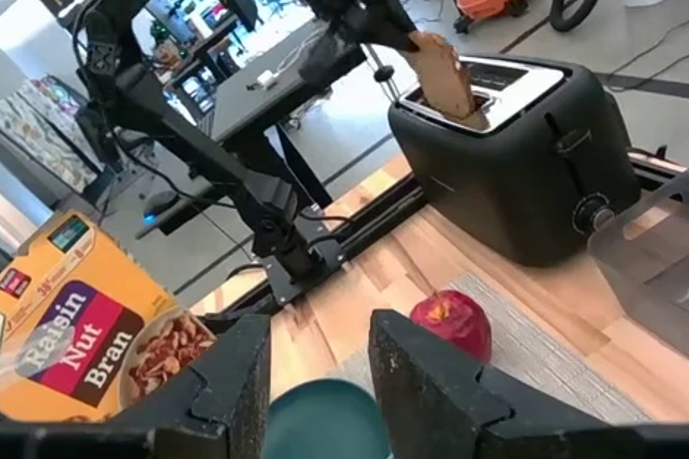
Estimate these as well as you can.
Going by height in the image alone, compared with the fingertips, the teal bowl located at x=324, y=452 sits lower.
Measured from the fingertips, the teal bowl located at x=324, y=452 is 43.7 centimeters away.
